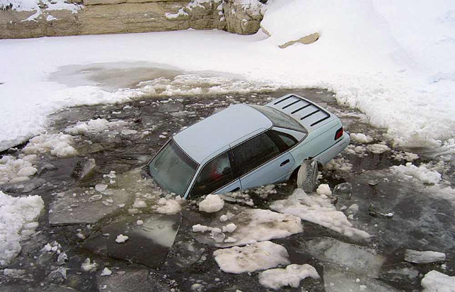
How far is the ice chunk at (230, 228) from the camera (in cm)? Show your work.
Opposite edges: (223, 231), (235, 225)
Physical size ≈ 18.6 cm
Size in the image = sqrt((235 - 223)^2 + (231 - 225)^2) = 13 px
Focal length ≈ 400 px
Depth = focal length * physical size / size in the image = 400 * 18.6 / 13 = 572.3 cm
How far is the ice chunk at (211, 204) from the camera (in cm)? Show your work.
Opposite edges: (198, 203), (224, 203)
Physical size ≈ 35.3 cm
Size in the image = 224 - 198 = 26 px
Depth = focal length * physical size / size in the image = 400 * 35.3 / 26 = 543.1 cm
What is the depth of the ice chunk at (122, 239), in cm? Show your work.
Opposite edges: (115, 239), (128, 239)
Physical size ≈ 17.0 cm
Size in the image = 128 - 115 = 13 px
Depth = focal length * physical size / size in the image = 400 * 17.0 / 13 = 523.1 cm
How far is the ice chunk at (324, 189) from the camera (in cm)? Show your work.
Opposite edges: (316, 191), (331, 191)
Physical size ≈ 23.2 cm
Size in the image = 331 - 316 = 15 px
Depth = focal length * physical size / size in the image = 400 * 23.2 / 15 = 618.7 cm
